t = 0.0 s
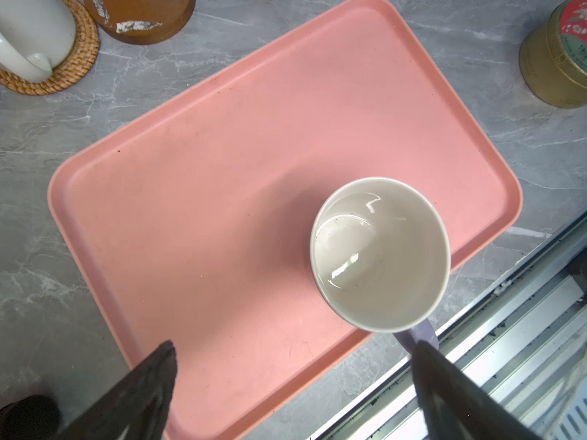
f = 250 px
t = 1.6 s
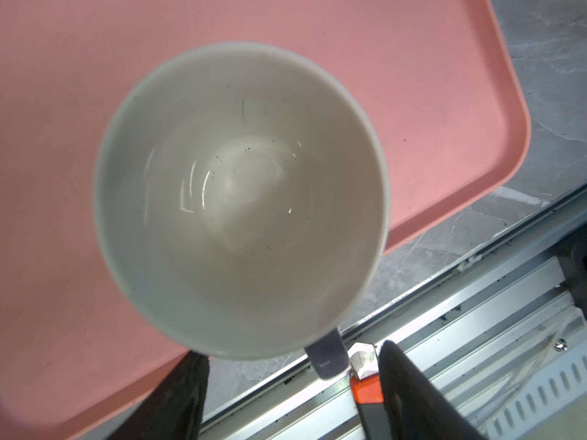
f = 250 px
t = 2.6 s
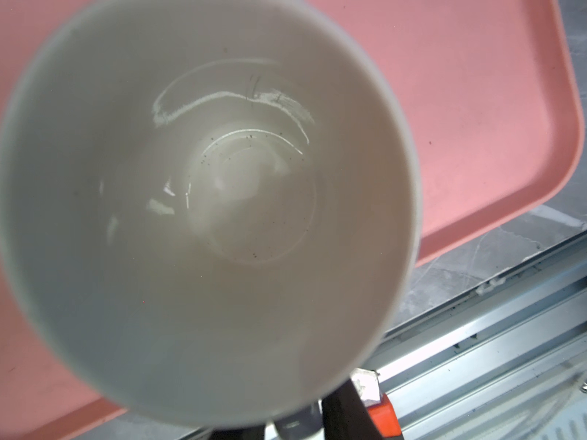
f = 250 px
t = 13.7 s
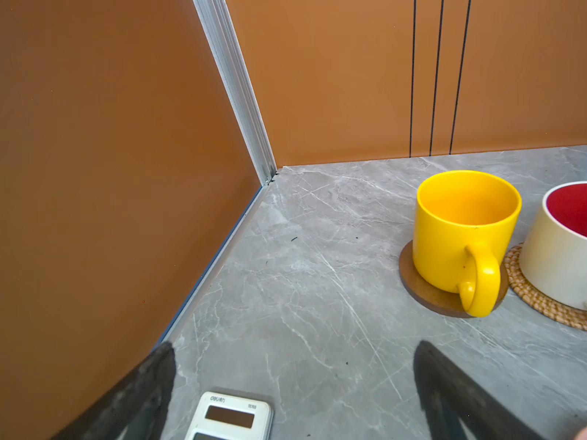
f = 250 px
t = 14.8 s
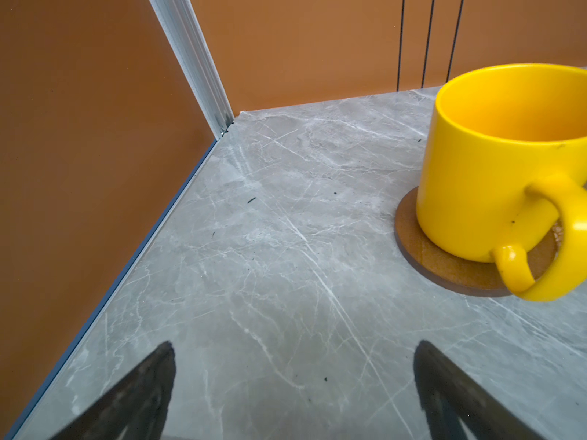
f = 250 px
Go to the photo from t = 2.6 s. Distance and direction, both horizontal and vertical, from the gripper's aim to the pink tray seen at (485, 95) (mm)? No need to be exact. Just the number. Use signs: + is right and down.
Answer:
[+110, -82]
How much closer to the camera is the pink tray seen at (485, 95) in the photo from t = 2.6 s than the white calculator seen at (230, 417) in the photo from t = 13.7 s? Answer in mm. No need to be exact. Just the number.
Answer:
93
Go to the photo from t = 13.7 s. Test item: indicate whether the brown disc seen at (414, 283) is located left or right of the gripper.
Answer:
right
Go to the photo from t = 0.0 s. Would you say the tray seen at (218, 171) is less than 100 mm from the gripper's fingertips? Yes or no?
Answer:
no
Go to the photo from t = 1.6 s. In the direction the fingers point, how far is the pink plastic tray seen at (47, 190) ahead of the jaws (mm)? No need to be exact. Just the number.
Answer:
76
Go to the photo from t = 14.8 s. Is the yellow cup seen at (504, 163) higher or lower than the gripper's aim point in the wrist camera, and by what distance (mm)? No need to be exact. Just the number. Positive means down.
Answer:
-55
